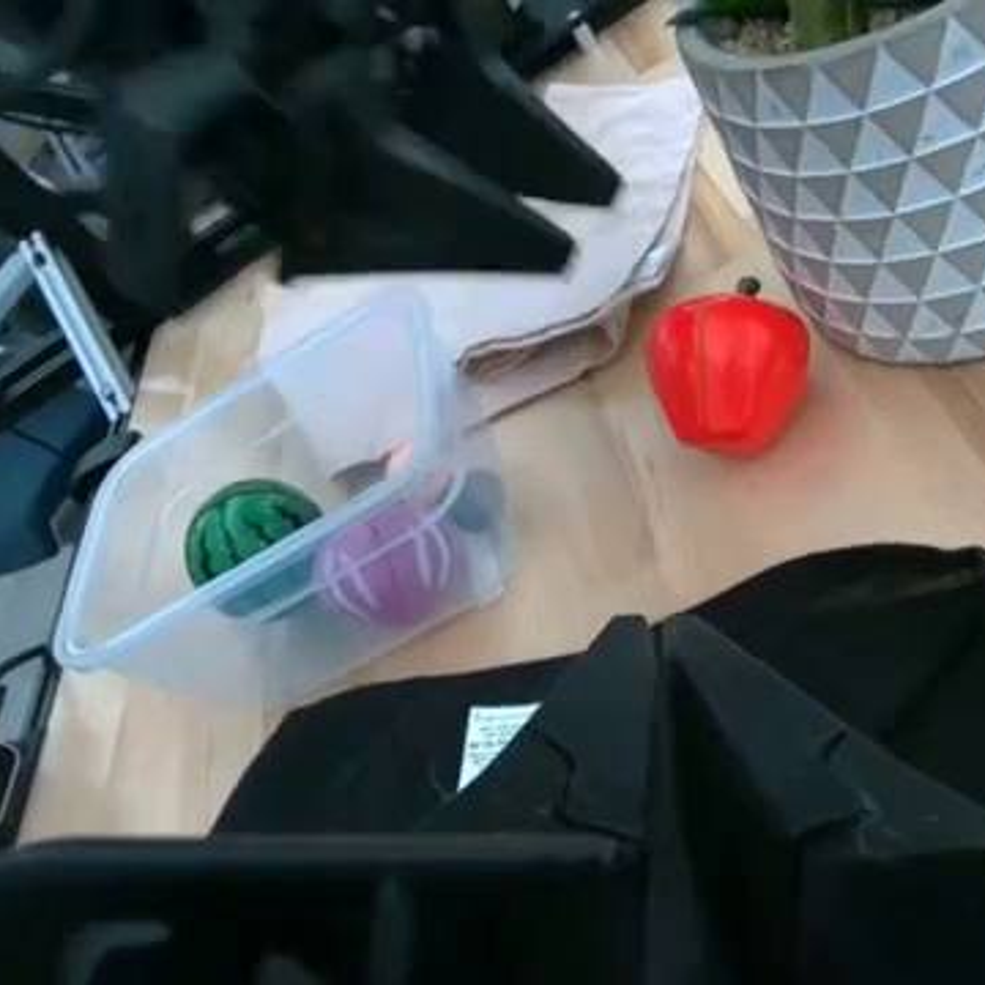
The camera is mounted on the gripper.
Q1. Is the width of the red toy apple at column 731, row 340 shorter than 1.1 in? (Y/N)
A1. N

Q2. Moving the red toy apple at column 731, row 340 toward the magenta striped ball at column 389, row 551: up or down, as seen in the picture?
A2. Down

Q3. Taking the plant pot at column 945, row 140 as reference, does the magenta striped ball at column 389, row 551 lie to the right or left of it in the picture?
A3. Left

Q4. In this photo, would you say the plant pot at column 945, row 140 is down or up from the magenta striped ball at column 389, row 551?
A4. Up

